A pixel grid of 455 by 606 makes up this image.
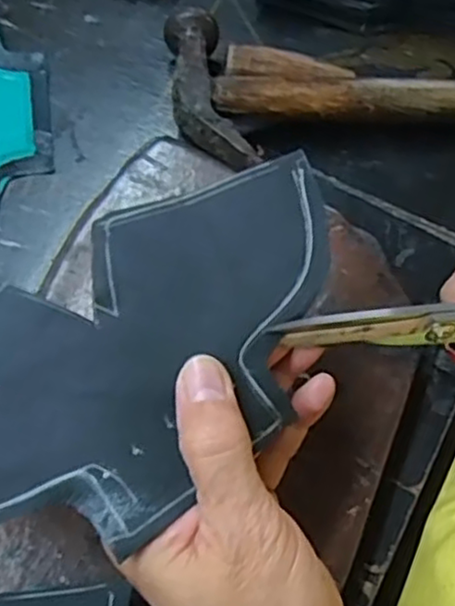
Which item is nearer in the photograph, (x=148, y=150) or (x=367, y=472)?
(x=367, y=472)

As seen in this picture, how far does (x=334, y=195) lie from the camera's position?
0.368 m

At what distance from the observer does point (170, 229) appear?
0.242 m

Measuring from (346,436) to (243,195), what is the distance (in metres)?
0.116

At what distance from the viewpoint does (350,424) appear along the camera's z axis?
298 millimetres

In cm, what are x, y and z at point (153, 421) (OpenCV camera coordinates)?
(-2.4, 3.9, 22.3)

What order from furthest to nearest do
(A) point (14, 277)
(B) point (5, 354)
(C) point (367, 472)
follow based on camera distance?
1. (A) point (14, 277)
2. (C) point (367, 472)
3. (B) point (5, 354)

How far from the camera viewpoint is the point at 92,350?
0.226 metres

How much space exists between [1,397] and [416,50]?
1.006ft

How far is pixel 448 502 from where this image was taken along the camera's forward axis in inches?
12.50

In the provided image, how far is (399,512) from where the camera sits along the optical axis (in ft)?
0.996

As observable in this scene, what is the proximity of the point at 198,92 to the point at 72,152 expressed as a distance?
77 mm

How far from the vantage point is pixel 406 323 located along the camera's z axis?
248mm

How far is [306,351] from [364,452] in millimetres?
76

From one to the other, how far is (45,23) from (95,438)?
27.8cm

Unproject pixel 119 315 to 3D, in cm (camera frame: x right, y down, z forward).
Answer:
(-3.6, 0.4, 22.9)

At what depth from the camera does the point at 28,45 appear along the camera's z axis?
394mm

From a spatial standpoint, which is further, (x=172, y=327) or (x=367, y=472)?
(x=367, y=472)

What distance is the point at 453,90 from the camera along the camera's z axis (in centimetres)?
36.0

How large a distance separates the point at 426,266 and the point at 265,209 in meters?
0.134

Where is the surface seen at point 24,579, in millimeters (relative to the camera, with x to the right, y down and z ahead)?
(-82, 112, 268)

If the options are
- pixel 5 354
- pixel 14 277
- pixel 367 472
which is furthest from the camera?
pixel 14 277
